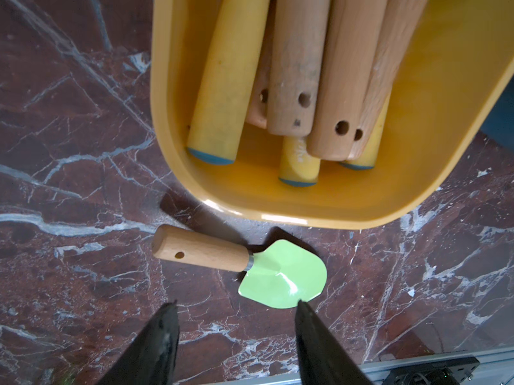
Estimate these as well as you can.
Question: Which direction, right or left, do you sweep the shovel to get it farther from the gripper, as the camera sees it?
Answer: right

Question: Facing the same way as the lens, would the yellow box at [473, 39] be off to your right or left?
Answer: right

